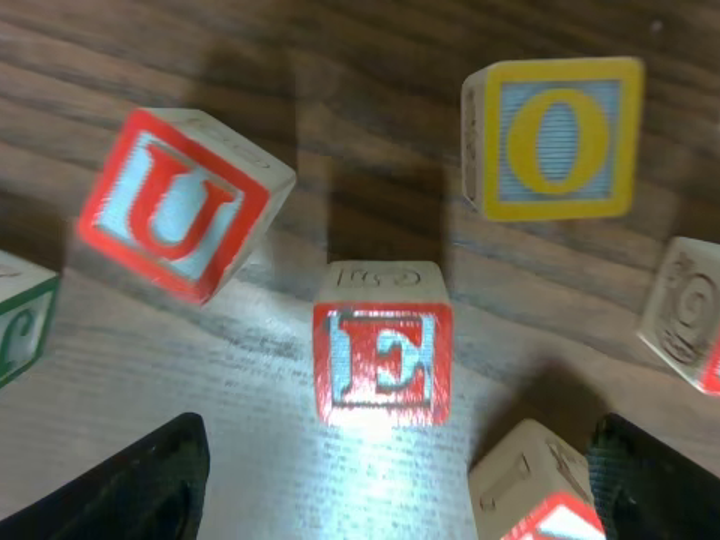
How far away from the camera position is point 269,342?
0.14m

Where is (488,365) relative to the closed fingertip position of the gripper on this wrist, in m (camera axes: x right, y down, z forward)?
(0.031, -0.006, 0.044)

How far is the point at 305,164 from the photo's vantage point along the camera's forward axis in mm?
125

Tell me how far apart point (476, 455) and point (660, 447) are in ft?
0.27

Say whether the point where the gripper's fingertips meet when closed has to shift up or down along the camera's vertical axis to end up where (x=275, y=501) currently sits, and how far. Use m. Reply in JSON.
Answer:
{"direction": "down", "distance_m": 0.040}

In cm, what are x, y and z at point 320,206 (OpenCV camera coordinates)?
(-1.0, -1.7, 12.8)

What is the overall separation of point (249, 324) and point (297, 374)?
0.02 m

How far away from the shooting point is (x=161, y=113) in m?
0.10

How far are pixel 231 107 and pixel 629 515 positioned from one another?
0.12 m

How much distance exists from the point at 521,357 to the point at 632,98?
76 mm

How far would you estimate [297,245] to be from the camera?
131 mm

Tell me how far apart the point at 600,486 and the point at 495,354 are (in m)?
0.06

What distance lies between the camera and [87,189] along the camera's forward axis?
13.0 centimetres

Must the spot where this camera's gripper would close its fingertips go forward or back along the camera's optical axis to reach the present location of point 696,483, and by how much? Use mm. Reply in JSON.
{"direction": "back", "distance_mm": 33}

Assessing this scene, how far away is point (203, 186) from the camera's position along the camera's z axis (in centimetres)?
9.7

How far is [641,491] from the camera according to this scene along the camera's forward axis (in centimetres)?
6.9

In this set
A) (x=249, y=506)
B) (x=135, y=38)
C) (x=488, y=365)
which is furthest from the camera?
(x=249, y=506)

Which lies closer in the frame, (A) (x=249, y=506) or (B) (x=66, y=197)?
(B) (x=66, y=197)

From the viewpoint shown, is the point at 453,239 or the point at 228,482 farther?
the point at 228,482

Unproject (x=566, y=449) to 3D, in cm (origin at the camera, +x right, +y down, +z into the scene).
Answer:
(6.1, 5.3, 13.8)

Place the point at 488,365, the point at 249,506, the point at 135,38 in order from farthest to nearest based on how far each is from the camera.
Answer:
the point at 249,506 > the point at 488,365 > the point at 135,38

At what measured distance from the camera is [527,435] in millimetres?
138

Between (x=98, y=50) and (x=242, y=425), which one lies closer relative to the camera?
(x=98, y=50)

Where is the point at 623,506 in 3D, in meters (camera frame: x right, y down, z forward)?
(0.042, 0.038, 0.074)

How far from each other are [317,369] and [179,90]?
75mm

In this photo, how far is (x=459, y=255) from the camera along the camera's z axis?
129 millimetres

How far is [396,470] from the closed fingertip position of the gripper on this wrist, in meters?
0.06
